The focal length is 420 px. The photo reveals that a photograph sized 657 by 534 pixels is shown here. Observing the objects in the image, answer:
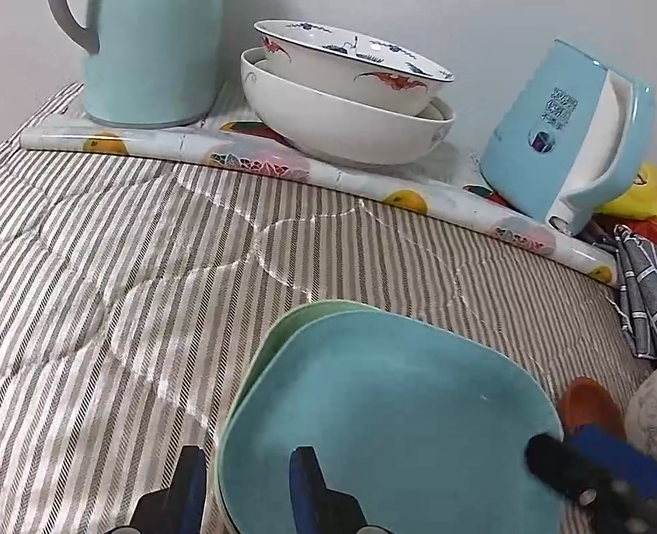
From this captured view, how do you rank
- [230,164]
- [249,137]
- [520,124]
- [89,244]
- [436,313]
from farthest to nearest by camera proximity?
[520,124] → [249,137] → [230,164] → [436,313] → [89,244]

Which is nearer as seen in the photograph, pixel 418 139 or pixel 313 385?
pixel 313 385

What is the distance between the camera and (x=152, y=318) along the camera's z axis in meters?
0.21

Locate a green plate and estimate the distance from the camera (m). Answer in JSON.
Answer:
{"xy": [308, 312], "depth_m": 0.200}

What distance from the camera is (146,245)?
24.5 centimetres

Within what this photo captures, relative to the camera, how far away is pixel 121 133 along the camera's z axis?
0.960 feet

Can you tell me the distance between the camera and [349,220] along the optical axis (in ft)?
1.04

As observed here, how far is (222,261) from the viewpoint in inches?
9.94

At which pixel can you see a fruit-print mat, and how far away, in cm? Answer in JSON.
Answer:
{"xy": [322, 169], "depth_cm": 32.1}

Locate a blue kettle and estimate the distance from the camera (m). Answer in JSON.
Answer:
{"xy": [571, 142], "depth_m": 0.350}

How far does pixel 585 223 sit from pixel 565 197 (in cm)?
8.2

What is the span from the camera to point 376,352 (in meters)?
0.21

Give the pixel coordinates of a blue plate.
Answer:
(396, 446)

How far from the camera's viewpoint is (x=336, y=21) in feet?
1.34

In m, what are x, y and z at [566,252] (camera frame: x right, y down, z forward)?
(0.239, -0.027, 0.367)

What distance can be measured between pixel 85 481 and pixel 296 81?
1.004ft

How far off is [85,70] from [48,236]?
18.1 cm

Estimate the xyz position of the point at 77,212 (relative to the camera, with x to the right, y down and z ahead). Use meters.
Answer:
(-0.169, -0.045, 0.248)

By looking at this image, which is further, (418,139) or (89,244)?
(418,139)

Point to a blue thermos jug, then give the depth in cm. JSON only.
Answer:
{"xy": [153, 7], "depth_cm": 26.5}

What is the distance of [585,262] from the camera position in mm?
376

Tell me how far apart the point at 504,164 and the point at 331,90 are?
8.51 inches
